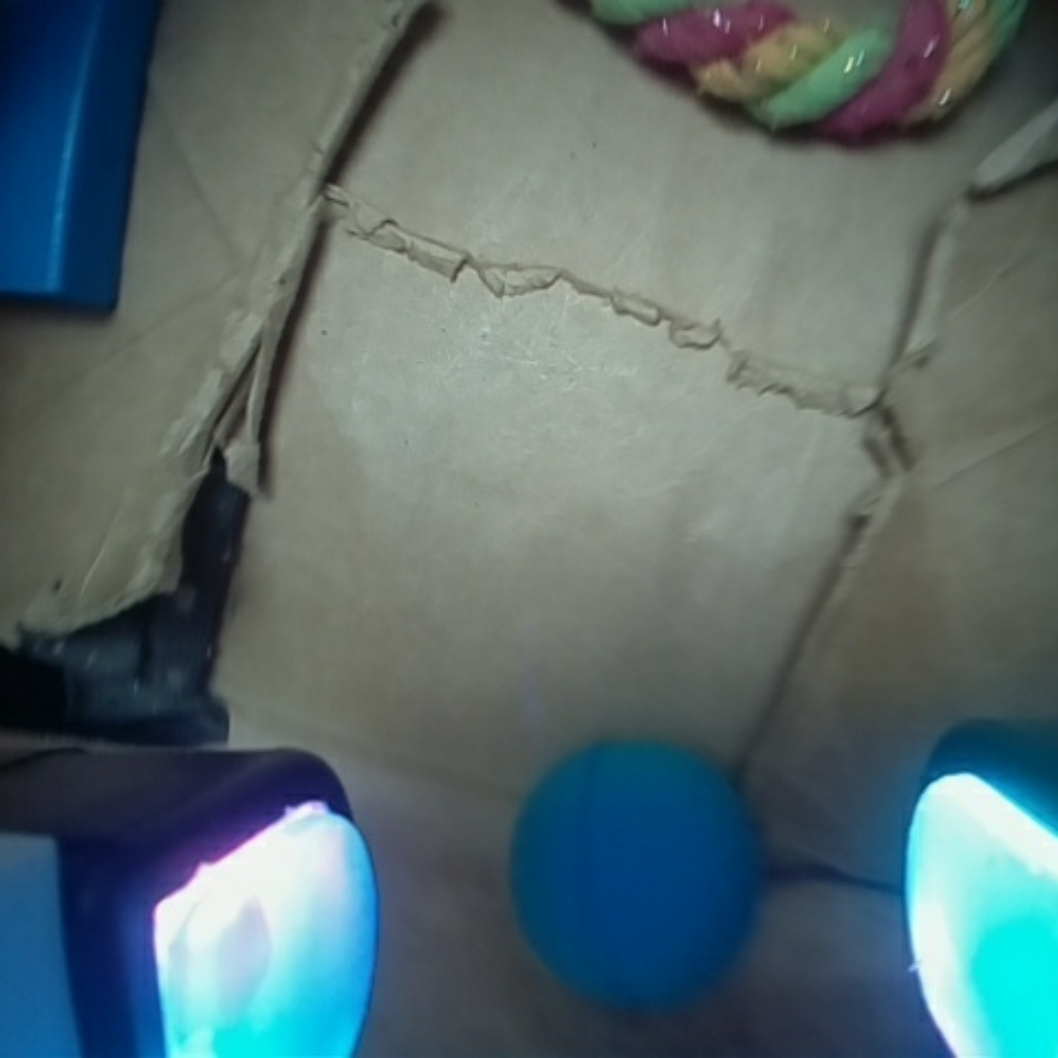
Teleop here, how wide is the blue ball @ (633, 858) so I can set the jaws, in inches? 1.5 inches
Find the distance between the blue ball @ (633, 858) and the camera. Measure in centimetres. 10.5 centimetres
